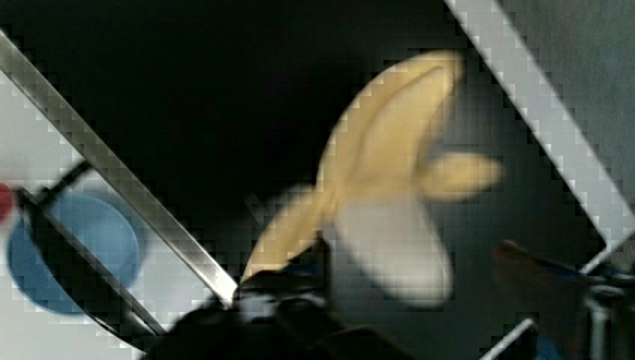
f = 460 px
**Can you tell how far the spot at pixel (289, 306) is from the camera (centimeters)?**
Approx. 10.9 centimeters.

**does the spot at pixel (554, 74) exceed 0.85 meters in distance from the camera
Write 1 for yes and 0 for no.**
0

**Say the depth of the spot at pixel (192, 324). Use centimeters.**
Approx. 10.1 centimeters.

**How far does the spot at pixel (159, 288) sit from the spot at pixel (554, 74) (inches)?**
Approx. 17.9 inches.

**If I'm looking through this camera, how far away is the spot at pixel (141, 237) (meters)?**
Approx. 0.496 meters.

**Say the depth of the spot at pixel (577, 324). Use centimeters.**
Approx. 12.3 centimeters.

